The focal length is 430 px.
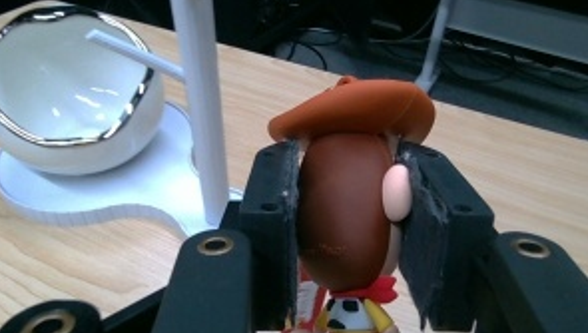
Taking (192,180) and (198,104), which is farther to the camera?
(192,180)

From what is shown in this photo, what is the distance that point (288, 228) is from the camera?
7.8 cm

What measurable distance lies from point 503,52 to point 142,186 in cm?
192.4

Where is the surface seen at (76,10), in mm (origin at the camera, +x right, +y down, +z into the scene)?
(-166, -119, 336)

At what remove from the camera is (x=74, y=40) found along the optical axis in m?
0.359

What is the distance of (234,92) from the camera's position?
0.488 metres

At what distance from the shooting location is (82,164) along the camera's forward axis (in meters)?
0.328

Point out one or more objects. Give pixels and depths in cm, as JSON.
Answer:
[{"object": "white peg stand", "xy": [196, 74], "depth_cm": 23.8}, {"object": "egg-shaped bowl", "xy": [68, 90], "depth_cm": 38.8}, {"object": "cowboy figurine", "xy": [347, 224], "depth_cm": 9.1}]

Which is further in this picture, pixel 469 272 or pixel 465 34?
pixel 465 34

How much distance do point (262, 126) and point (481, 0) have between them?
1.342m

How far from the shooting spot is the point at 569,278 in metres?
0.061

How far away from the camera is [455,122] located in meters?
0.454

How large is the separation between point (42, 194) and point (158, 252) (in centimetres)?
11.0

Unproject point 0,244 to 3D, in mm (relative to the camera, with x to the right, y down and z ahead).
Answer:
(-216, 57, 327)

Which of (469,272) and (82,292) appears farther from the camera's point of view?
(82,292)

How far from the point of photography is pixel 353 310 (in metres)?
0.095

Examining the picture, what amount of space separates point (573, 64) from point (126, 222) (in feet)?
6.509

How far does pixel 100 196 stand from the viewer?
1.138 ft
